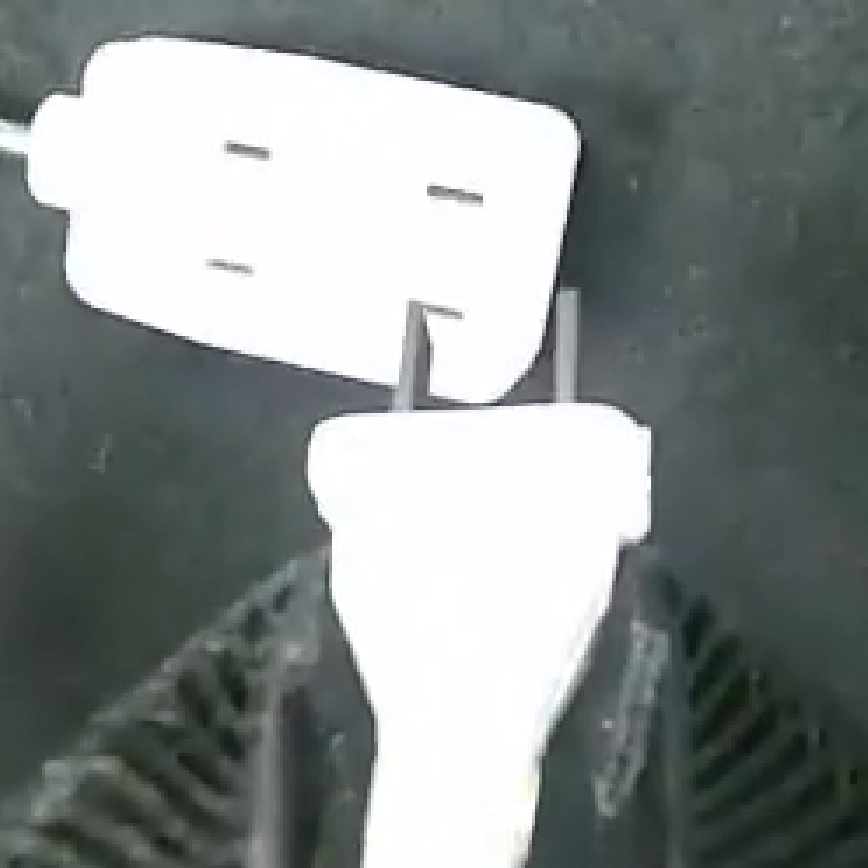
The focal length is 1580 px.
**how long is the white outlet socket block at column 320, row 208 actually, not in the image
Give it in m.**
0.057 m

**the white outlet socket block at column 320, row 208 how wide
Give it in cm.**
3.1 cm

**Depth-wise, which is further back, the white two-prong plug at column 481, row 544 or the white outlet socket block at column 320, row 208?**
The white outlet socket block

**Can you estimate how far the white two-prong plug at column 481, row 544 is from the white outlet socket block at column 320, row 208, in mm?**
57 mm

